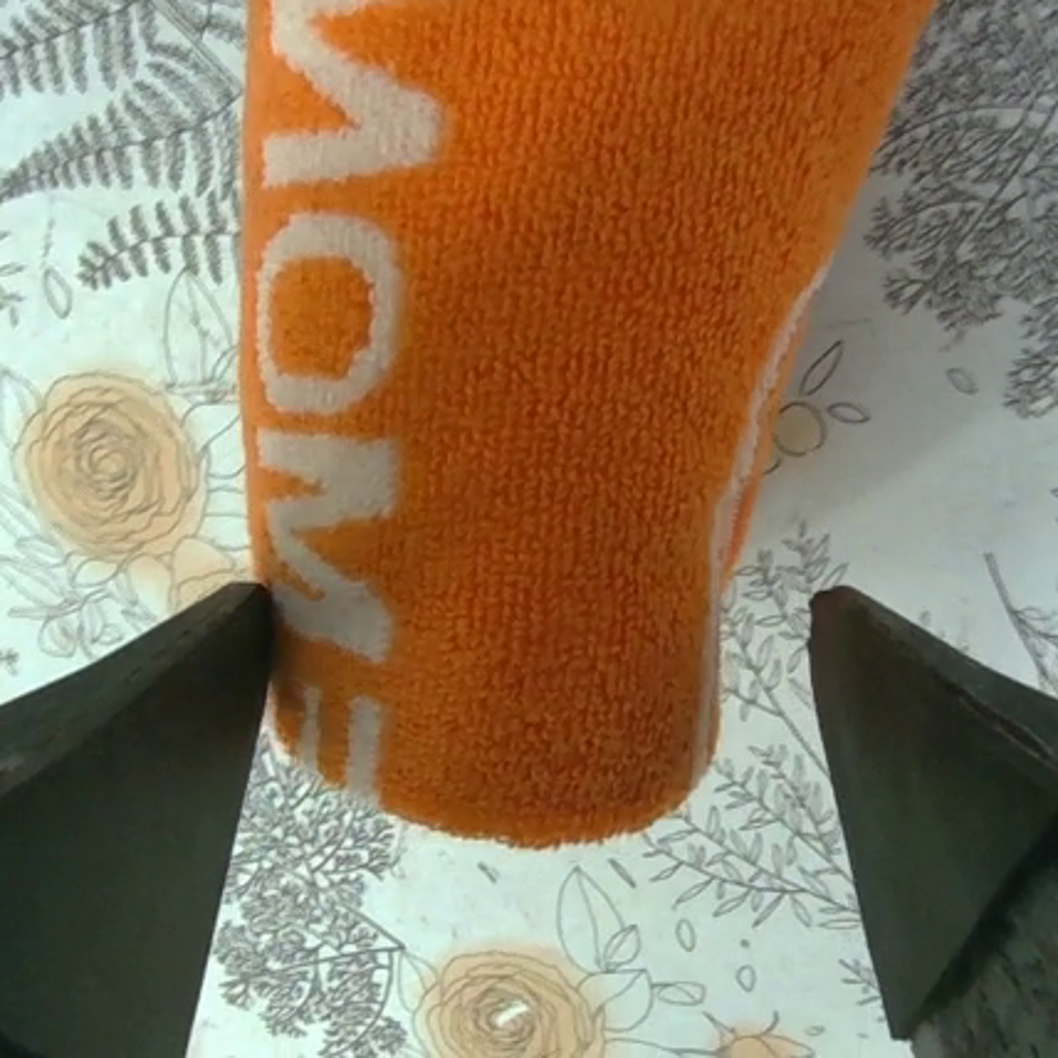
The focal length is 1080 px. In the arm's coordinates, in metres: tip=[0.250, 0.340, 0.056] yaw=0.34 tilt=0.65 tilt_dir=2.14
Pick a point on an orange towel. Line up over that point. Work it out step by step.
Orange towel: pixel (582, 58)
Spot straight below the gripper: (537, 602)
Error right in the image ≈ 0.008 m
Error up in the image ≈ 0.068 m
Image right, in the arm's axes = (cos(yaw), sin(yaw)) = (cos(0.34), sin(0.34)) = (0.943, 0.333)
Image up, in the arm's axes = (-sin(yaw), cos(yaw)) = (-0.333, 0.943)
Move = error right × image right + error up × image up = 0.008 × (0.943, 0.333) + 0.068 × (-0.333, 0.943) = (-0.015, 0.067) m
Goal = tip + move = (0.250, 0.340) + (-0.015, 0.067) = (0.235, 0.407) m
Length of the move = √((-0.015)² + 0.067²) = 0.069 m
Lined up already (within 0.02 m)? 0.069 ≥ 0.02, so no
